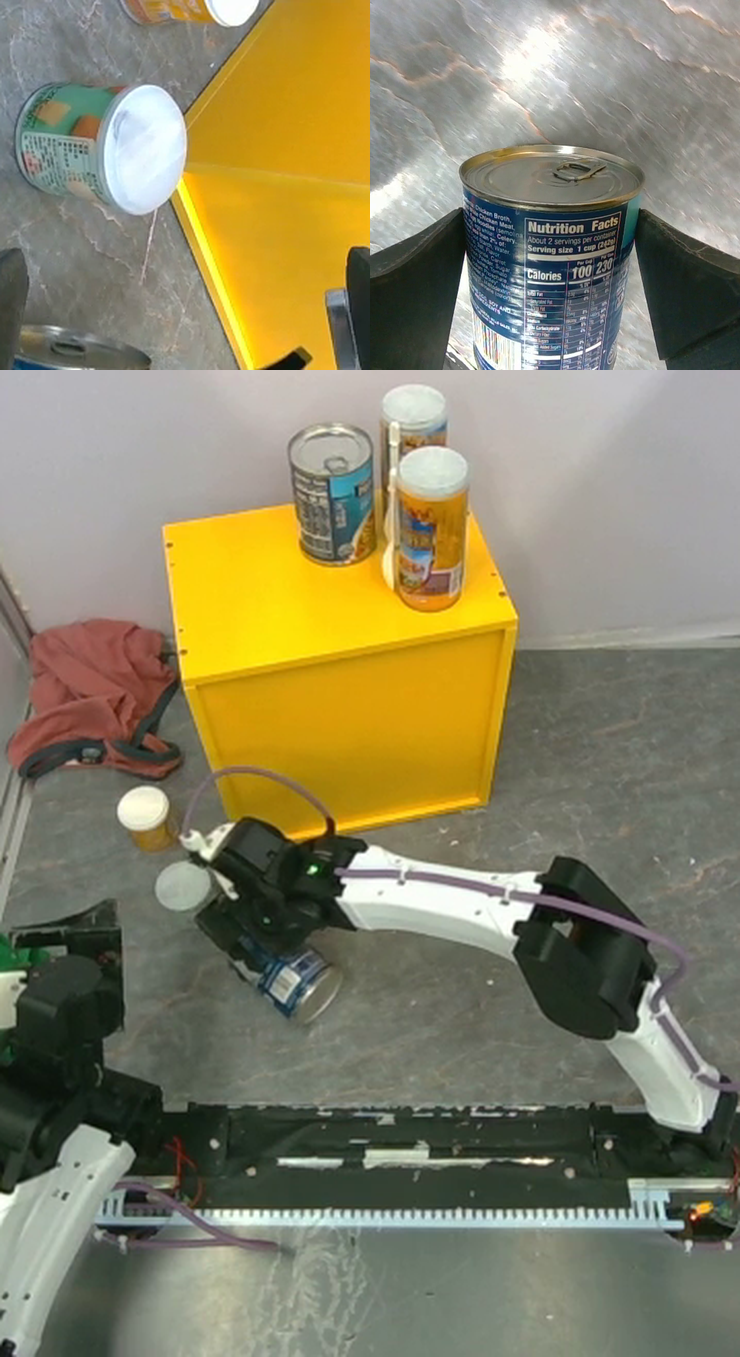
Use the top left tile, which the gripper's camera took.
Operator: Edge to edge, how wide is the short cans at pixel (104, 148)?
Robot: 2.2 in
Operator: Guess the length of the short cans at pixel (104, 148).
Robot: 3.6 in
Operator: From where this photo was taken, how far away is the short cans at pixel (104, 148)?
Robot: 10.6 in
